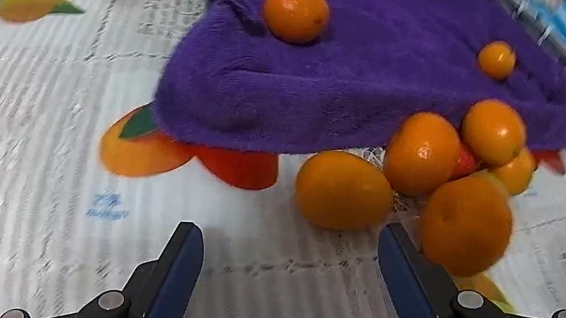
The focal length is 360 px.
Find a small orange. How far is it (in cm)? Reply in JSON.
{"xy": [296, 13], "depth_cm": 20.5}
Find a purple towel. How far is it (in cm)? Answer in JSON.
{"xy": [396, 49], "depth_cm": 25.6}
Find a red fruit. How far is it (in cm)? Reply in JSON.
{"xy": [468, 166], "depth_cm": 16.8}
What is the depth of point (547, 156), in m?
0.235
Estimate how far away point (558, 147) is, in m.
0.239
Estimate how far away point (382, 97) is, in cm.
15.8
